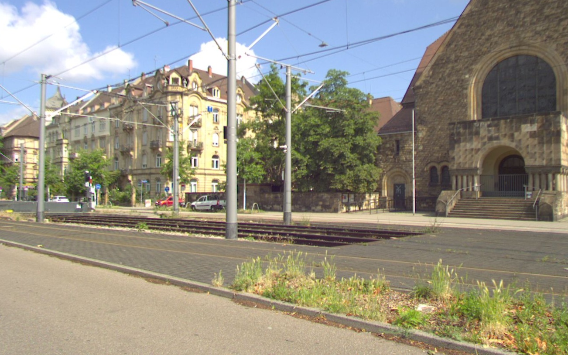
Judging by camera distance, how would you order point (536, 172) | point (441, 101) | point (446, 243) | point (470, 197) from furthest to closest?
1. point (441, 101)
2. point (470, 197)
3. point (536, 172)
4. point (446, 243)

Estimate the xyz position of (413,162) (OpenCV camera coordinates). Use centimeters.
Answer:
(1147, -128, 3834)

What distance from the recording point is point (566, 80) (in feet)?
100

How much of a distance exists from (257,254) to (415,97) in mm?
32413

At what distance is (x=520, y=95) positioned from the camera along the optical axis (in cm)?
3327

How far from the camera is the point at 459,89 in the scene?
3578 centimetres

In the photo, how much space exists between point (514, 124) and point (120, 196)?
50.2 metres

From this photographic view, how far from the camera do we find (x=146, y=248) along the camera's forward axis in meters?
10.9

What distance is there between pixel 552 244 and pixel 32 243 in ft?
45.1

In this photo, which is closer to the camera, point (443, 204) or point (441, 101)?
point (443, 204)

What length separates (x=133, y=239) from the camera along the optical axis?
13.2 meters

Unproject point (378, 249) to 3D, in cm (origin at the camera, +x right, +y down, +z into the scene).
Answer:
(220, 164, 1009)

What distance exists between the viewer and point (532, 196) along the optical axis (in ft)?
93.7

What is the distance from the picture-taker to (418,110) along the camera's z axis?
38123 mm

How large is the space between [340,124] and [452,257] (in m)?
28.6

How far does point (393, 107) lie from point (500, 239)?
2177 inches

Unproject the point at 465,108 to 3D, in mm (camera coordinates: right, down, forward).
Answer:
(14889, -5450, 35308)

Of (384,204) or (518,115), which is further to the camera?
(384,204)

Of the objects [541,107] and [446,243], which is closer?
[446,243]

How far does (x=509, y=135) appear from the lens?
2968 cm

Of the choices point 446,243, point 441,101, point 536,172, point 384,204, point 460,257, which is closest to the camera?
point 460,257

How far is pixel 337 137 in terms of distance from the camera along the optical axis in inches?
1448

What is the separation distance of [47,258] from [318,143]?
2941 centimetres
